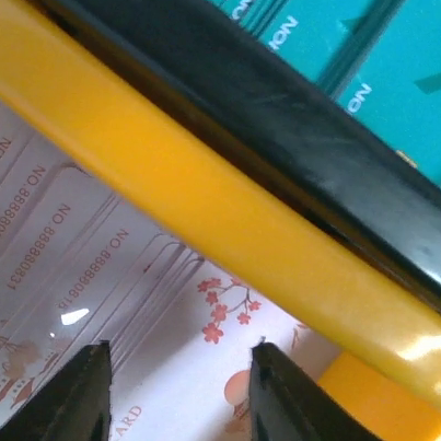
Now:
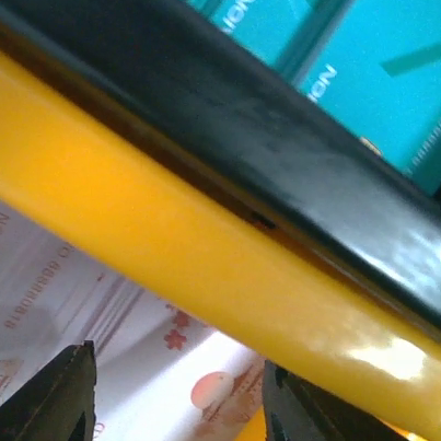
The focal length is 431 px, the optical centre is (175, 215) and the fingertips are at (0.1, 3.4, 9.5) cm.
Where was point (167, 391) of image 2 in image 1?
[203, 382]
